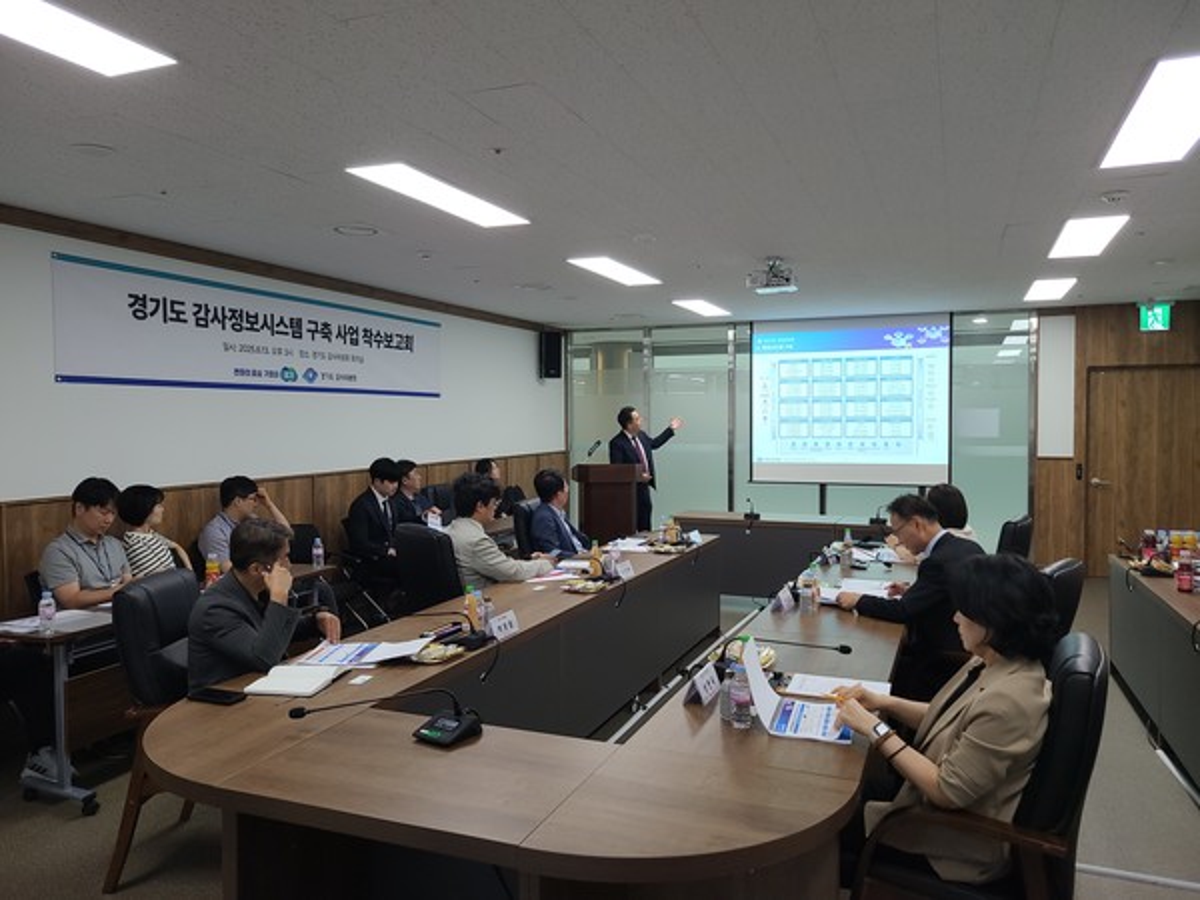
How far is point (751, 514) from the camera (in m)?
7.858
